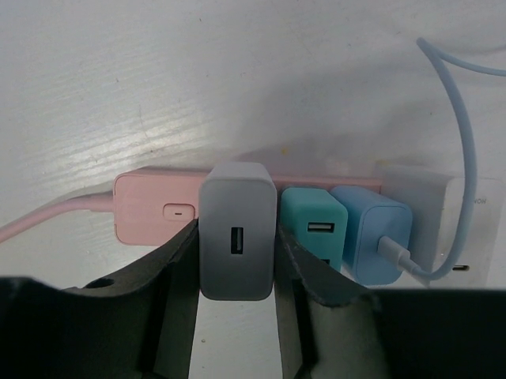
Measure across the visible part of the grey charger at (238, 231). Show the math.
Actual size ~ 3.1 cm
Endpoints: (198, 230), (275, 232)
Size in the image = sqrt((275 - 198)**2 + (232 - 230)**2) = 77 px
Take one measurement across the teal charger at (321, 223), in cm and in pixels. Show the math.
Actual size ~ 4.0 cm
Endpoints: (283, 191), (343, 243)
Size in the image = sqrt((343 - 283)**2 + (243 - 191)**2) = 79 px
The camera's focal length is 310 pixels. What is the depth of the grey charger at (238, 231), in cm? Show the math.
Depth = focal length * actual size / size in the image = 310 * 3.1 / 77 = 12.5 cm
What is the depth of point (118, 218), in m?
0.179
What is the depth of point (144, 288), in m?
0.069
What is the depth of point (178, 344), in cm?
9.8
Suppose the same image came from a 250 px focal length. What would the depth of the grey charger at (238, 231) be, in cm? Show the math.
Depth = focal length * actual size / size in the image = 250 * 3.1 / 77 = 10.1 cm
